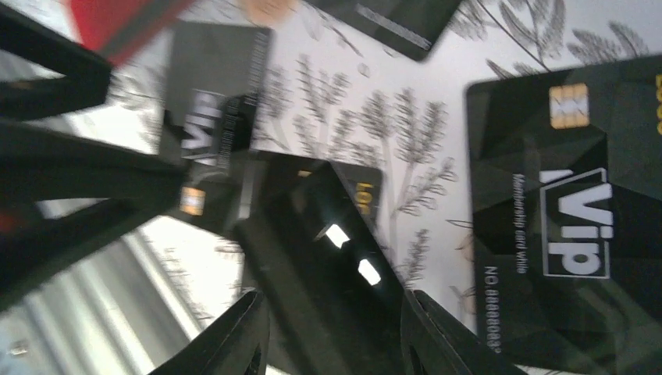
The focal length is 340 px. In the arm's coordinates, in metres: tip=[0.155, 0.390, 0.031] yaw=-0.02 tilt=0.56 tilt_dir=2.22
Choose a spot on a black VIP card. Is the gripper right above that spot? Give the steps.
Black VIP card: at (566, 129)
Where the gripper would land: (365, 286)
Error right in the image ≈ 0.059 m
Error up in the image ≈ 0.050 m
Image right, in the arm's axes = (cos(yaw), sin(yaw)) = (cos(-0.02), sin(-0.02)) = (1.000, -0.020)
Image up, in the arm's axes = (-sin(yaw), cos(yaw)) = (0.020, 1.000)
Move = error right · image right + error up · image up = 0.059 · (1.000, -0.020) + 0.050 · (0.020, 1.000) = (0.060, 0.049) m
Target = tip + move = (0.155, 0.390) + (0.060, 0.049) = (0.215, 0.439) m
Distance to move = √(0.060² + 0.049²) = 0.077 m
Lined up (within 0.02 m)? 0.077 ≥ 0.02, so no
